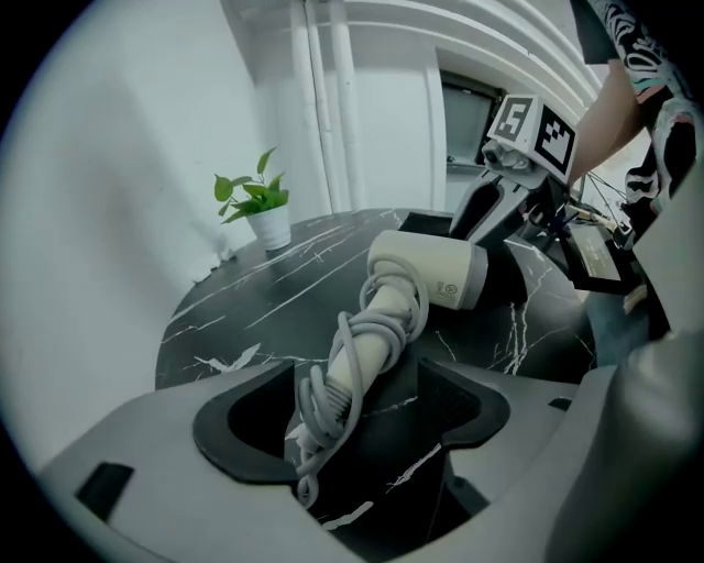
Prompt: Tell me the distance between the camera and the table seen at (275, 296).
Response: About 23.0 cm from the camera.

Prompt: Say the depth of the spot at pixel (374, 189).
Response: Approximately 92.1 cm.

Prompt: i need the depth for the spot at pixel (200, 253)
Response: It's 33.1 cm away.

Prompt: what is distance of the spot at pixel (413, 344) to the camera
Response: I'd say 14.3 cm.

